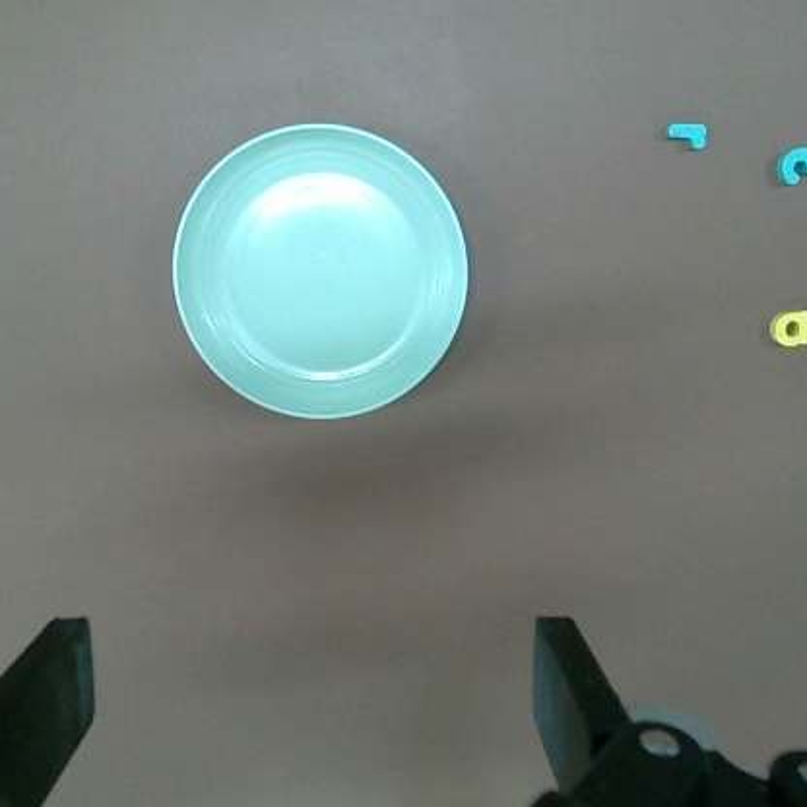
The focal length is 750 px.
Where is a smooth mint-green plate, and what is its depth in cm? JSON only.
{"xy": [321, 272], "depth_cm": 52.2}
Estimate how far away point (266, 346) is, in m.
0.530
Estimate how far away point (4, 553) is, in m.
0.571
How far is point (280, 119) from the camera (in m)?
0.508
